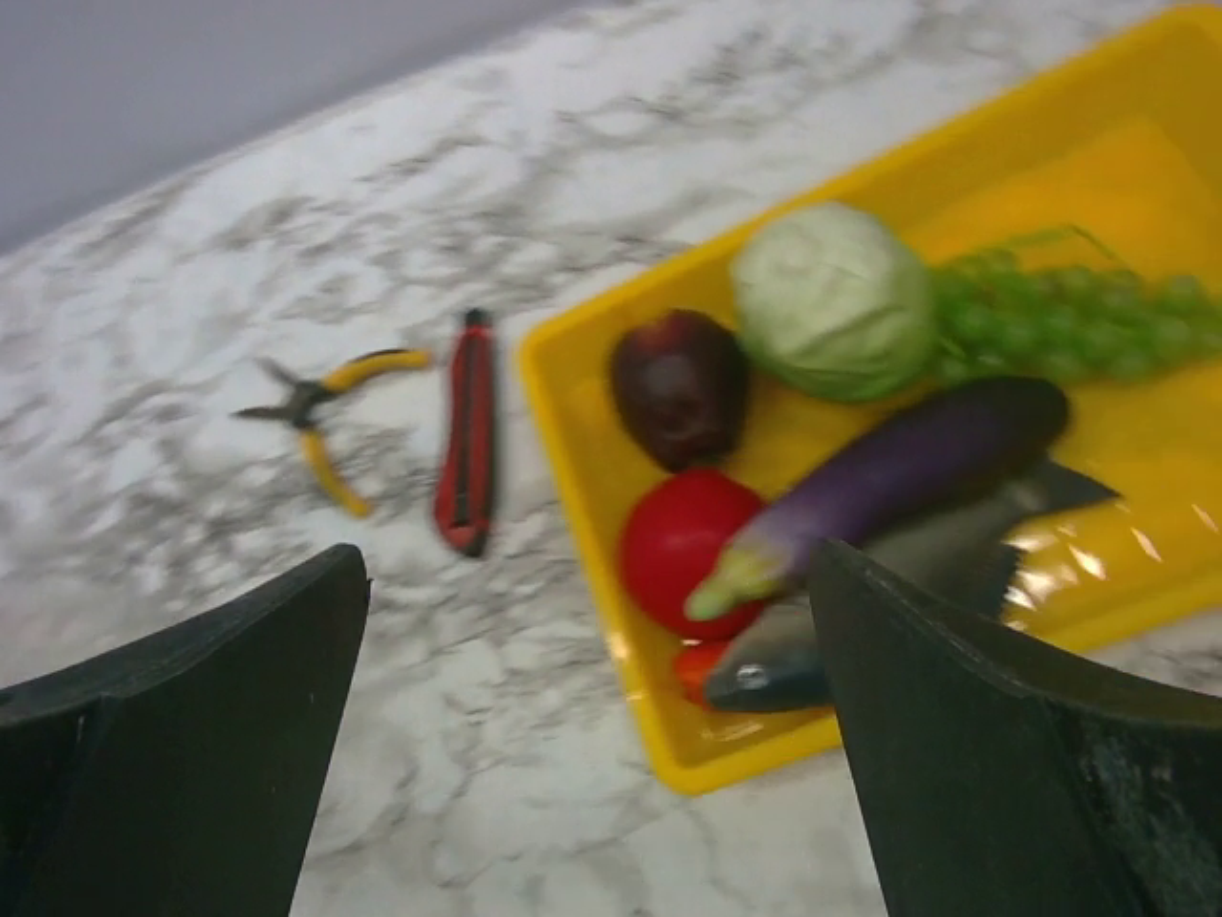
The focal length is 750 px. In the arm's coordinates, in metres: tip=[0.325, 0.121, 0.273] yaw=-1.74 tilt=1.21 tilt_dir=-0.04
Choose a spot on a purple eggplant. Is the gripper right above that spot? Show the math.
Purple eggplant: at (978, 430)
Spot straight below the gripper: (750, 639)
Gap right in the picture ≈ 0.102 m
Gap up in the picture ≈ 0.083 m
Picture right, in the arm's axes = (cos(yaw), sin(yaw)) = (cos(-1.74), sin(-1.74)) = (-0.168, -0.986)
Picture up, in the arm's axes = (-sin(yaw), cos(yaw)) = (0.986, -0.168)
Move = gap right × picture right + gap up × picture up = 0.102 × (-0.168, -0.986) + 0.083 × (0.986, -0.168) = (0.065, -0.115) m
New position = tip + move = (0.325, 0.121) + (0.065, -0.115) = (0.390, 0.006) m
Length of the move = √(0.065² + (-0.115)²) = 0.132 m
Lined up (within 0.02 m)? 0.132 ≥ 0.02, so no
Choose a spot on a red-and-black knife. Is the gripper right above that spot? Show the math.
Red-and-black knife: at (464, 497)
Spot straight below the gripper: (750, 639)
Gap right in the picture ≈ -0.171 m
Gap up in the picture ≈ 0.092 m
Picture right, in the arm's axes = (cos(yaw), sin(yaw)) = (cos(-1.74), sin(-1.74)) = (-0.168, -0.986)
Picture up, in the arm's axes = (-sin(yaw), cos(yaw)) = (0.986, -0.168)
Move = gap right × picture right + gap up × picture up = -0.171 × (-0.168, -0.986) + 0.092 × (0.986, -0.168) = (0.119, 0.153) m
New position = tip + move = (0.325, 0.121) + (0.119, 0.153) = (0.444, 0.274) m
Length of the move = √(0.119² + 0.153²) = 0.194 m
Lined up (within 0.02 m)? 0.194 ≥ 0.02, so no
